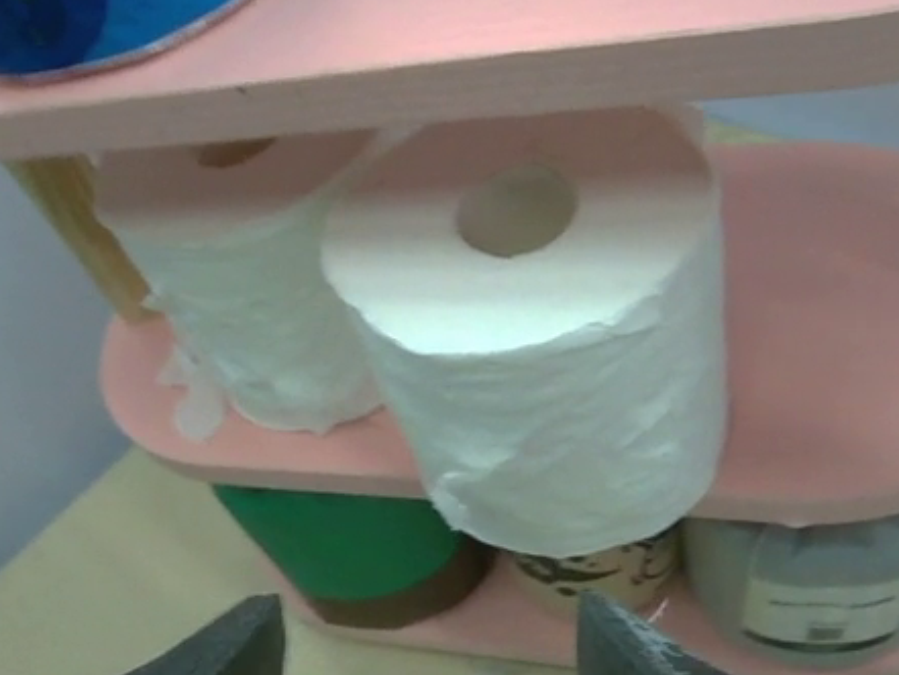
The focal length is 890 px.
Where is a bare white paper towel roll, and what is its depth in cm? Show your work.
Location: (524, 237)
Edge pixels: (367, 350), (723, 322)
Span in pixels = sqrt((723 - 367)^2 + (350 - 322)^2) = 357 px
Physical span: about 9.8 cm
Distance = focal length * physical span / span in pixels = 890 * 9.8 / 357 = 24.4 cm
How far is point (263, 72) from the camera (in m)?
0.201
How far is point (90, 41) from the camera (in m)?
0.213
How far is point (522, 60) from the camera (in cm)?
18.0
